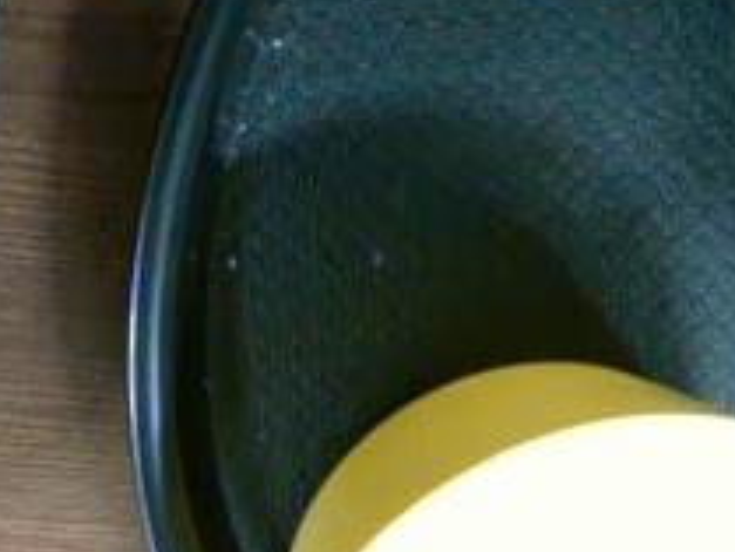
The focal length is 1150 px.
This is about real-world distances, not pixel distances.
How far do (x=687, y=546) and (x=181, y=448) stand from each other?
0.09 meters

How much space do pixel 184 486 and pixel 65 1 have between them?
0.303ft

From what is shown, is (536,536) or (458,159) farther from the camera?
(458,159)

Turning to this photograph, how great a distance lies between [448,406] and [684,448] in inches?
1.84

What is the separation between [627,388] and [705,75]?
61mm

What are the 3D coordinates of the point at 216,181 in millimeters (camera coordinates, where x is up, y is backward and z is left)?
(17, -204, 28)

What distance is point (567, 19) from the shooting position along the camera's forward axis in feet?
0.70

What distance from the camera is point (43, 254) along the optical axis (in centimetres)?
20.8

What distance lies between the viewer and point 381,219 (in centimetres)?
22.0

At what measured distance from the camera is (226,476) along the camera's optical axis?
0.23 metres

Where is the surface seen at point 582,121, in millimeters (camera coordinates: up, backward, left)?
(30, -223, -40)

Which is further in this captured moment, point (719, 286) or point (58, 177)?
point (719, 286)

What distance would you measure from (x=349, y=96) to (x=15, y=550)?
0.11m

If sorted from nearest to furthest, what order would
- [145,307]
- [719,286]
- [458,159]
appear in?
[145,307] < [458,159] < [719,286]

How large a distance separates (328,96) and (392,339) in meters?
0.05

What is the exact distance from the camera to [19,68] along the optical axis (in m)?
0.20

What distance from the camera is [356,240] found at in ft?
0.72

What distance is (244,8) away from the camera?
185 mm

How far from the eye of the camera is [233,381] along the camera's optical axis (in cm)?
22.4

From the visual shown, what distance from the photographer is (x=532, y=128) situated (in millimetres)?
221

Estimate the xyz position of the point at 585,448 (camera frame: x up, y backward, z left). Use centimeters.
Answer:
(-2.7, -19.2, -3.4)

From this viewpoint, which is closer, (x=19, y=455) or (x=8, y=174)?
(x=8, y=174)

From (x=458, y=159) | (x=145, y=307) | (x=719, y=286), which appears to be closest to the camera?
(x=145, y=307)
